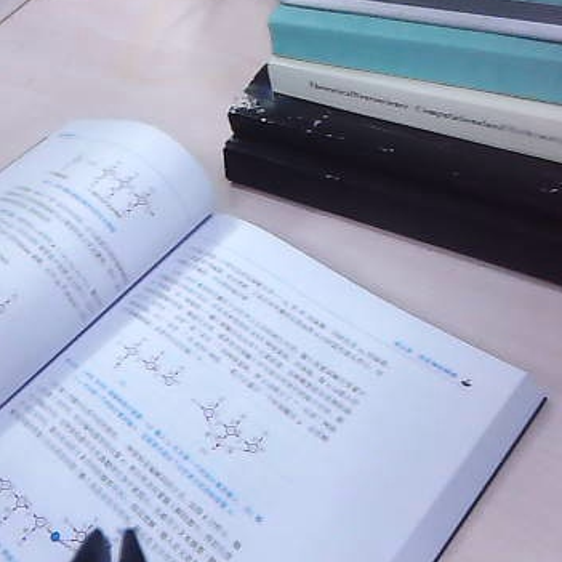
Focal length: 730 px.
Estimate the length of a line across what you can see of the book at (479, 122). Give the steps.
Real size ≈ 2.4 cm
Endpoints: (475, 141), (486, 93)
Size in the image = √((486 - 475)² + (141 - 93)²) = 49 px
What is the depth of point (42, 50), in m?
0.62
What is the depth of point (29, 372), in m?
0.36
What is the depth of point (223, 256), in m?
0.39
